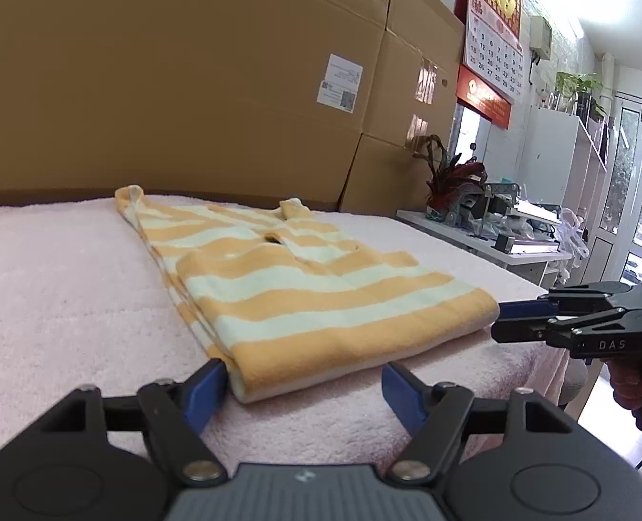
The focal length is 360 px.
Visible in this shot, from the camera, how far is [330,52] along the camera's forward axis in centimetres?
51.1

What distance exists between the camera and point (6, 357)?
12.1 cm

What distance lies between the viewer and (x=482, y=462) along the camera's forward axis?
5.7 centimetres

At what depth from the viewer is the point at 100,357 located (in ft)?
0.488

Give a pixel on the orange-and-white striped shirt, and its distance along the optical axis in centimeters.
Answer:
(297, 297), 20.4 centimeters

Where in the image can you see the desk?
(550, 359)

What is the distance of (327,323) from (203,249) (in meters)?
0.151

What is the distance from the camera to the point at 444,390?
9.7 centimetres

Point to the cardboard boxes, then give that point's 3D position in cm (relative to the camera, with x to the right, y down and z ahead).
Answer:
(154,83), at (-21.6, -23.9, 39.4)

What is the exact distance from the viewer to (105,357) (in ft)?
0.491

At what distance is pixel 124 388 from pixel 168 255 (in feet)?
0.461

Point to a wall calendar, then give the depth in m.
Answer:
(495, 54), 0.807 m

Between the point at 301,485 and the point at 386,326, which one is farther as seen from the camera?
the point at 386,326

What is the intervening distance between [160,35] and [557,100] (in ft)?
4.498

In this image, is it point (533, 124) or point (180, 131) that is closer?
point (180, 131)

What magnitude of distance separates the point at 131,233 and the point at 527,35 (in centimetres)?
134.8

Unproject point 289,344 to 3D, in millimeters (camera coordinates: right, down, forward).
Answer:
(-14, 37, 156)

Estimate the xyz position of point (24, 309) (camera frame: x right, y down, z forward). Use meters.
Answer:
(-0.182, 0.027, 0.162)

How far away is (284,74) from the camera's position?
0.486 m

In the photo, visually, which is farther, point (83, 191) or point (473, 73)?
point (473, 73)

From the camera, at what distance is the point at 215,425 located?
0.129m
